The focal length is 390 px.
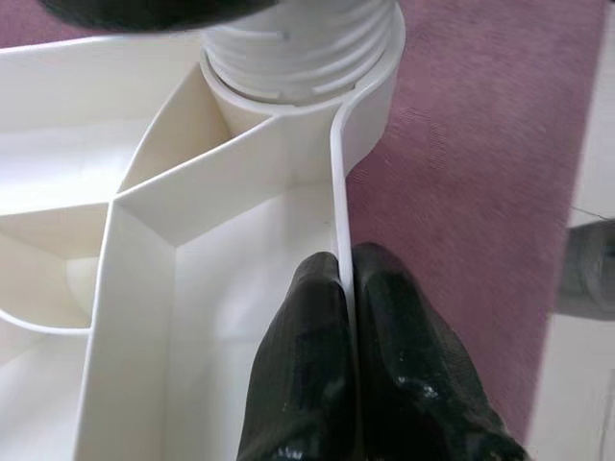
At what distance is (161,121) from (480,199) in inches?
4.48

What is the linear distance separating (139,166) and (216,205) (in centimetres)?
3.0

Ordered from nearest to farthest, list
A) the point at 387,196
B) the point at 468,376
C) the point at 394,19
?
1. the point at 468,376
2. the point at 394,19
3. the point at 387,196

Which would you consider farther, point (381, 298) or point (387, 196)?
point (387, 196)

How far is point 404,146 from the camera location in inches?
5.45

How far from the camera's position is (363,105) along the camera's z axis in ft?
0.379

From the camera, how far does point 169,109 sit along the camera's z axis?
0.136 m

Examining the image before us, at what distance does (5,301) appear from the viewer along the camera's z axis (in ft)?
0.438

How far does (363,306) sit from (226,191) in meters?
0.080

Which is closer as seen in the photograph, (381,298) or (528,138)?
(381,298)

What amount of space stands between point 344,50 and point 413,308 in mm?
63

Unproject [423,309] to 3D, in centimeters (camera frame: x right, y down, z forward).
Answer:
(1.9, 1.4, 6.6)

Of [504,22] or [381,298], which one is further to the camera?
[504,22]

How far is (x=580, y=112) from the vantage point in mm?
140

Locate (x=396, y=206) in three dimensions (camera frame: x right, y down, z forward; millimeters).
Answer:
(29, -8, 131)

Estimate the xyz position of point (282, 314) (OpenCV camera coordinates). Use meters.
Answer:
(-0.005, 0.015, 0.069)

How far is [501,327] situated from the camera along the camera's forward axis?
0.377 ft

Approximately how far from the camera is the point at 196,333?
0.137m

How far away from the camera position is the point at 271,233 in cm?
14.4

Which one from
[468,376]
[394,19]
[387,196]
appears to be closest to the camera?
[468,376]

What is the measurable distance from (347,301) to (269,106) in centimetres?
6.1

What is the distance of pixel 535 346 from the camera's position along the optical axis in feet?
0.369
